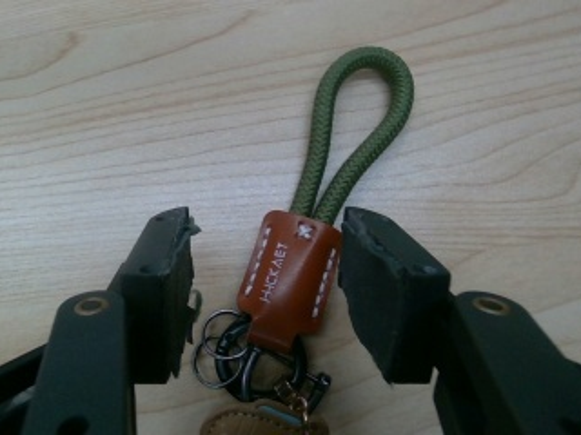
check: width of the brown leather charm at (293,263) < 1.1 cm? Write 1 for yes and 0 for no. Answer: 0
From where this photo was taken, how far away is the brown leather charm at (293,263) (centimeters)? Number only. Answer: 11.4
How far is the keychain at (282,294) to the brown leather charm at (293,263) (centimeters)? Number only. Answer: 0.9
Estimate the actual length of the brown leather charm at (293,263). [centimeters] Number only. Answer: 3.9
